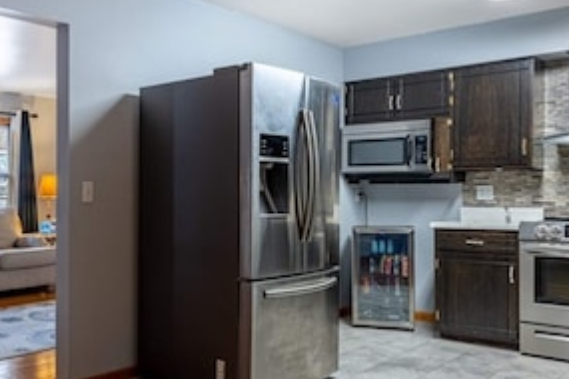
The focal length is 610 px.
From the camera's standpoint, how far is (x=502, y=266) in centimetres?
493

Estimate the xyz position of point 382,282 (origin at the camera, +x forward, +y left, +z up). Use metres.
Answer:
(5.58, -0.80, -0.82)

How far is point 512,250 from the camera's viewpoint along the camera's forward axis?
4885mm

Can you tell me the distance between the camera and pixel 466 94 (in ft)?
17.6

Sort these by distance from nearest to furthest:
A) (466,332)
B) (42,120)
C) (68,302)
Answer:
(68,302) < (466,332) < (42,120)

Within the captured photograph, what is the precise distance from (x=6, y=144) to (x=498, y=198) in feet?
19.5

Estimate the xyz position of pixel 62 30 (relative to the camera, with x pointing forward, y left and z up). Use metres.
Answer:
(3.34, 1.28, 0.92)

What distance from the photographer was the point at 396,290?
18.1ft

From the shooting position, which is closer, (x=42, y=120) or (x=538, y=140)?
(x=538, y=140)

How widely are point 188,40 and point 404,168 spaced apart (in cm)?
227

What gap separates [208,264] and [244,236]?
11.8 inches

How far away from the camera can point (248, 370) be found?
322cm

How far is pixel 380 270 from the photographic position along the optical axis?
219 inches

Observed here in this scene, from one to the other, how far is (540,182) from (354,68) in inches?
73.2

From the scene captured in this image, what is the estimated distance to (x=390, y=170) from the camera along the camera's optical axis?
5.56 metres

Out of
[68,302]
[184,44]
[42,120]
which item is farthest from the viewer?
[42,120]

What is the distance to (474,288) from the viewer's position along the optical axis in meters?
5.02

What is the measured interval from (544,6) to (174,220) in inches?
129

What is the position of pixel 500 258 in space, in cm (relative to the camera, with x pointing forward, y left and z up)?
(493, -154, -52)

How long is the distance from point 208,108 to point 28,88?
503 cm

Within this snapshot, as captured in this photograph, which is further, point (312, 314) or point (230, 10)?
point (230, 10)

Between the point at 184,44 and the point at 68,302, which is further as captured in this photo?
the point at 184,44

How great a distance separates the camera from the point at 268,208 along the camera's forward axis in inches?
135
